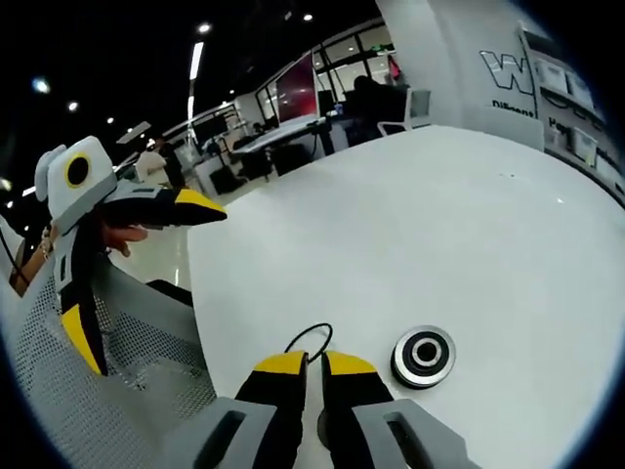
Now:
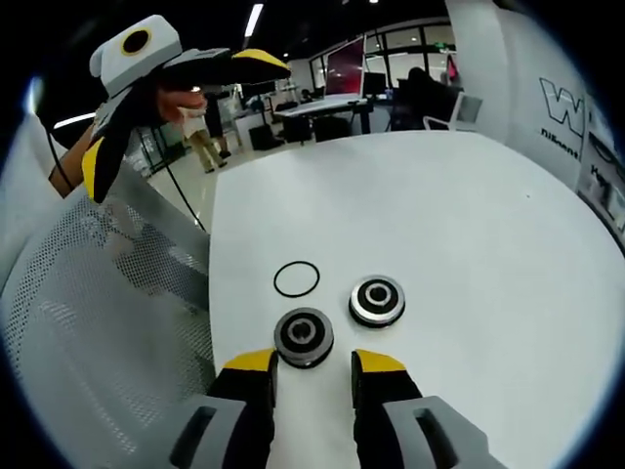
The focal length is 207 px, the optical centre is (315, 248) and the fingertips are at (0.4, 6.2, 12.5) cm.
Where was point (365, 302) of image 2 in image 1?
[413, 364]
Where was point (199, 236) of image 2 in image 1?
[182, 312]
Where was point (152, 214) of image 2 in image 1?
[124, 300]
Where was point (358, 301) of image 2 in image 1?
[404, 363]
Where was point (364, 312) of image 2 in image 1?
[412, 375]
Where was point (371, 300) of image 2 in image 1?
[419, 361]
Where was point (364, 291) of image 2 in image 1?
[410, 351]
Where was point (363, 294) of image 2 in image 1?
[409, 354]
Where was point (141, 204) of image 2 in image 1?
[108, 291]
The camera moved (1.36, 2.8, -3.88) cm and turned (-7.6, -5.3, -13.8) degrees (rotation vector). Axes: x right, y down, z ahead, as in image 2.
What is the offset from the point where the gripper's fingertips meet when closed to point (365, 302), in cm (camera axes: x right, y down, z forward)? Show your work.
Match in image 1: (413, 364)
Lens distortion: too large to triangulate
Depth ≈ 14.7 cm
Right of the camera ≈ 3.8 cm
Down from the camera ≈ 4.0 cm
From the fingertips = (right, down, depth) − fingertips = (3.8, 4.0, 14.7) − (0.4, 6.2, 12.5) = (3.4, -2.2, 2.2) cm
Between the fingers? no
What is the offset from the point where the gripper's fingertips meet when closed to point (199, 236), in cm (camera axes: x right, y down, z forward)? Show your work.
Match in image 1: (182, 312)
Lens distortion: too large to triangulate
Depth ≈ 27.2 cm
Right of the camera ≈ -17.0 cm
Down from the camera ≈ -1.7 cm
From the fingertips = (right, down, depth) − fingertips = (-17.0, -1.7, 27.2) − (0.4, 6.2, 12.5) = (-17.4, -7.9, 14.7) cm
Between the fingers? no
